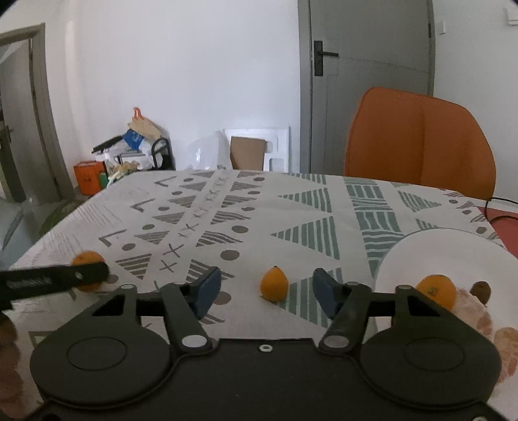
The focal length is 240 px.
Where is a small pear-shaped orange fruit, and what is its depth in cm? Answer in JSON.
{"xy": [274, 284], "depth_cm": 19.3}
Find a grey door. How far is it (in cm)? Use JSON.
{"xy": [369, 81], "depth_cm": 124.0}
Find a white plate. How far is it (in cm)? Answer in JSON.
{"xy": [453, 253], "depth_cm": 18.9}
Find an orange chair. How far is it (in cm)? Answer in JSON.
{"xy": [421, 139], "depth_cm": 54.8}
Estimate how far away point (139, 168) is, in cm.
163.3
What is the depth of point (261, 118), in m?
1.53
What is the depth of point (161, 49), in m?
1.35
